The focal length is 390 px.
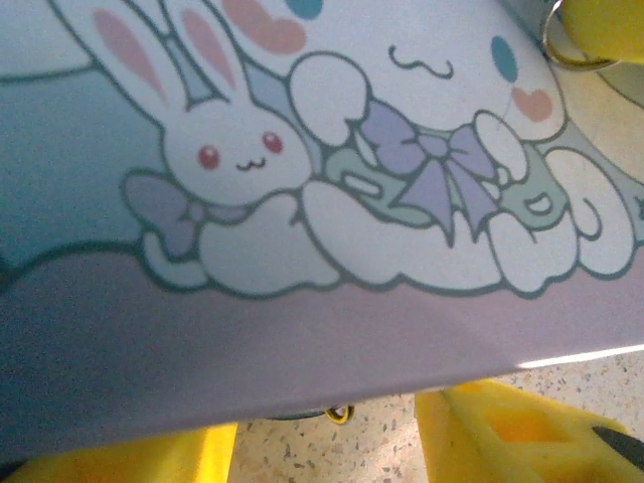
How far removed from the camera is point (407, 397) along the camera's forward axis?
12.3cm

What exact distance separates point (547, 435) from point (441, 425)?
0.02 metres

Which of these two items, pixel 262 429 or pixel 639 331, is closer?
pixel 639 331

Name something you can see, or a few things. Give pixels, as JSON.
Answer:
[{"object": "metal ring", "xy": [562, 45]}]

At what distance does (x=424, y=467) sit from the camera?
0.12m

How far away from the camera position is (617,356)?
0.568 feet

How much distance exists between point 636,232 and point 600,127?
0.060 feet

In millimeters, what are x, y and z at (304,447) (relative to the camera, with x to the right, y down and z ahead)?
(-5, 56, 105)

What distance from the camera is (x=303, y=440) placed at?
105mm

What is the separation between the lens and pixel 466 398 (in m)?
0.07

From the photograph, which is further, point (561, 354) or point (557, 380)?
point (557, 380)

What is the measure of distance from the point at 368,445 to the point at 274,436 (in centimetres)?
2.9

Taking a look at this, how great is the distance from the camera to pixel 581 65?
6.4cm

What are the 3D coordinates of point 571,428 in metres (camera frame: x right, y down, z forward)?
(0.040, 0.030, 0.063)

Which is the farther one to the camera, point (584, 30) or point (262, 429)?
point (262, 429)

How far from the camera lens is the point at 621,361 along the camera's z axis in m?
0.17

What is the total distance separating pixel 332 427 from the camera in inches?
4.32
